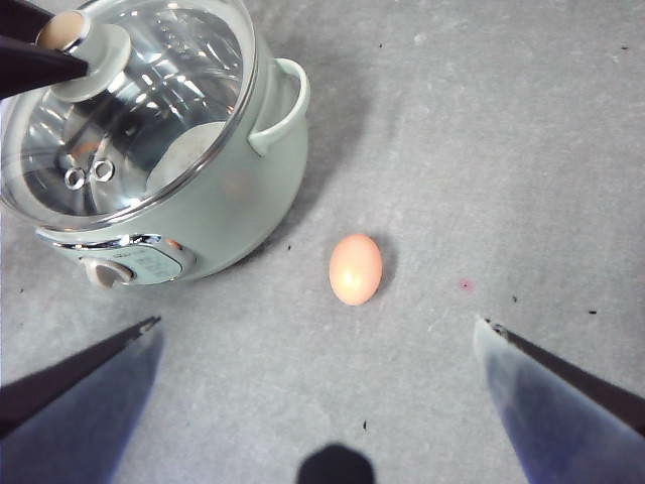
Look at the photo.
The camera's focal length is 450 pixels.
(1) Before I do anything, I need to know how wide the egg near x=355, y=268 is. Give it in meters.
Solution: That'd be about 0.043 m.
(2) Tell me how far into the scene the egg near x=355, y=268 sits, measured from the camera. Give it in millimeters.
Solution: 353 mm or so.
